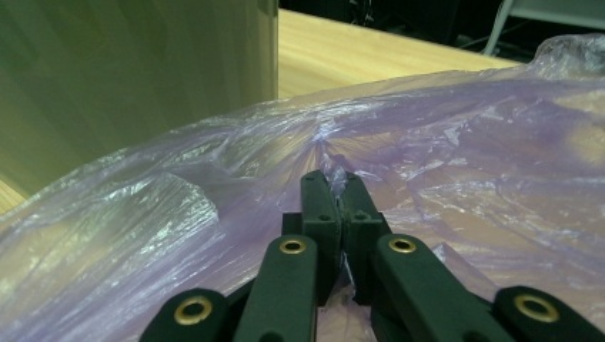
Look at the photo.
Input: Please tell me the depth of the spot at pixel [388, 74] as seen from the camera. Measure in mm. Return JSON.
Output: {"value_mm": 328}
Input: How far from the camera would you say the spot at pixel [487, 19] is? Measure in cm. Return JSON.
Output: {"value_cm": 161.9}
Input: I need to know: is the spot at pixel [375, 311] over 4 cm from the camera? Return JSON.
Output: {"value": true}
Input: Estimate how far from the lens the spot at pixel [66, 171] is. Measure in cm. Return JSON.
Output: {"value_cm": 15.6}
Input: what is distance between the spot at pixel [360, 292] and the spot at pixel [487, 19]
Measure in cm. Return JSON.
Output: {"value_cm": 199.6}
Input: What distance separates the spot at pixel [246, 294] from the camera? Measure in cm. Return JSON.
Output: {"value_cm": 6.4}
